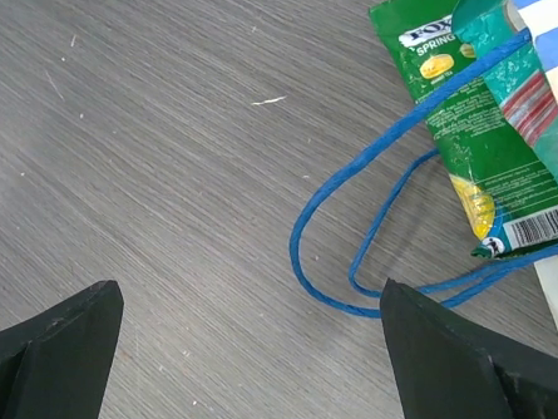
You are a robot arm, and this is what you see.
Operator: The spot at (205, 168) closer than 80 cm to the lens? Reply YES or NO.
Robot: YES
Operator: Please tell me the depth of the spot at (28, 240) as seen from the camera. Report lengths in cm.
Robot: 39.4
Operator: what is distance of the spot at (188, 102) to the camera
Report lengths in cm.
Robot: 36.6
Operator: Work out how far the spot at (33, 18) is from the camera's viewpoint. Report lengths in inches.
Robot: 16.7
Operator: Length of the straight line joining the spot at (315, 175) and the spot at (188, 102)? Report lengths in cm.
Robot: 11.3
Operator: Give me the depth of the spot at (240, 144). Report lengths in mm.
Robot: 349
